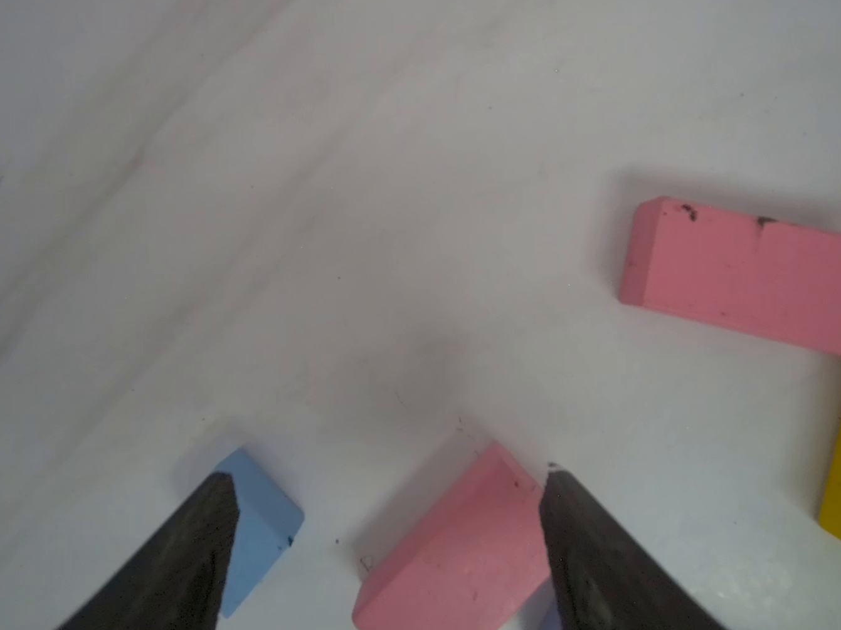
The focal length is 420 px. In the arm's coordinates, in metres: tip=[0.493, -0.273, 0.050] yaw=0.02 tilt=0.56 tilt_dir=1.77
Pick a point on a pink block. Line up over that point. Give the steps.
Pink block: pixel (451, 551)
Where the gripper would land: (405, 443)
Offset right in the image ≈ 0.014 m
Offset up in the image ≈ -0.023 m
Image right, in the arm's axes = (cos(yaw), sin(yaw)) = (cos(0.02), sin(0.02)) = (1.000, 0.020)
Image up, in the arm's axes = (-sin(yaw), cos(yaw)) = (-0.020, 1.000)
Move = offset right × image right + offset up × image up = 0.014 × (1.000, 0.020) + (-0.023) × (-0.020, 1.000) = (0.014, -0.023) m
Target = tip + move = (0.493, -0.273) + (0.014, -0.023) = (0.507, -0.296) m
Length of the move = √(0.014² + (-0.023)²) = 0.027 m
Lined up to begin with (within 0.02 m)? 0.027 ≥ 0.02, so no
